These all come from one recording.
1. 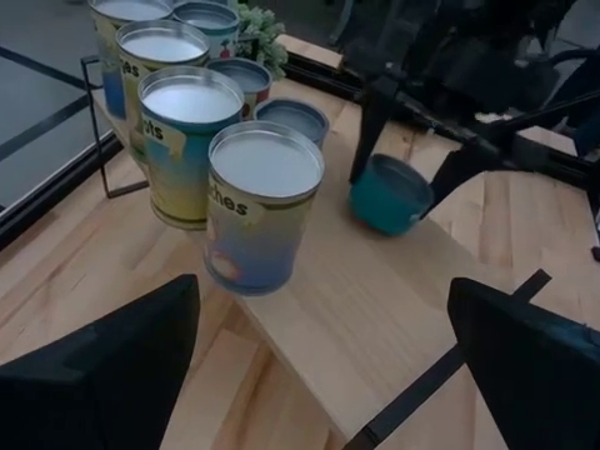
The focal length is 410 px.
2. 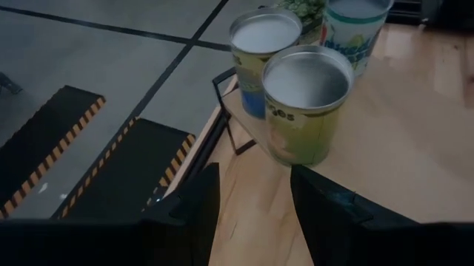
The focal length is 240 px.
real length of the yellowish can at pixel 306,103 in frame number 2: 11cm
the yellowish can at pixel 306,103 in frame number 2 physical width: 6cm
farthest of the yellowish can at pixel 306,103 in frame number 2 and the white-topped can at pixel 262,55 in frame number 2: the white-topped can
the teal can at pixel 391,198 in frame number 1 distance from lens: 33cm
